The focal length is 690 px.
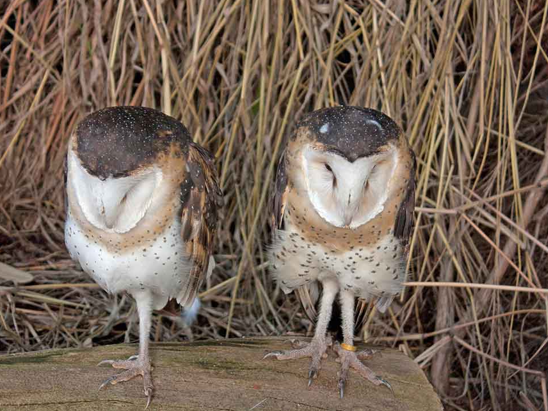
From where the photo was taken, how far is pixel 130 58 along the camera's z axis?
3447 mm

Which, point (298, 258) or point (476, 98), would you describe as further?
point (476, 98)

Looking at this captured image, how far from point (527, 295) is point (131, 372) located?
81.1 inches

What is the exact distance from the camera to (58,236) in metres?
3.74

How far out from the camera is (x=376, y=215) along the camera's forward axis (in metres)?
2.32

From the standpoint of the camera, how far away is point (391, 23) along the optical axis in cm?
310

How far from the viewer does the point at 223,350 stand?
236 centimetres

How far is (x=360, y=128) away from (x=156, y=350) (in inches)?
40.7

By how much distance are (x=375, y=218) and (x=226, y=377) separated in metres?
0.72

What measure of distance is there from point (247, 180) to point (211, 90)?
50cm

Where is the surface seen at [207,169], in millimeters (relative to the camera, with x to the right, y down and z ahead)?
(-240, -129, 2482)

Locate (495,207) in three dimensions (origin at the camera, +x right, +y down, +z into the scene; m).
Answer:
(1.05, 0.01, 3.28)

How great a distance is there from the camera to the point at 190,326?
11.2 feet

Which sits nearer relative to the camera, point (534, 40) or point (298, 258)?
point (298, 258)

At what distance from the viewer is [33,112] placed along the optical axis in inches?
142

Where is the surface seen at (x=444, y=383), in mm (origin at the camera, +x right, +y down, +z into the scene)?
(831, 867, 3346)

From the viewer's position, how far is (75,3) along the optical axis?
3.46 meters

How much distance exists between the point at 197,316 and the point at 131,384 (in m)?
1.30

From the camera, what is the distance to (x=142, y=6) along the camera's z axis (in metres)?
3.29

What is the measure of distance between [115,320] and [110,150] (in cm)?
150
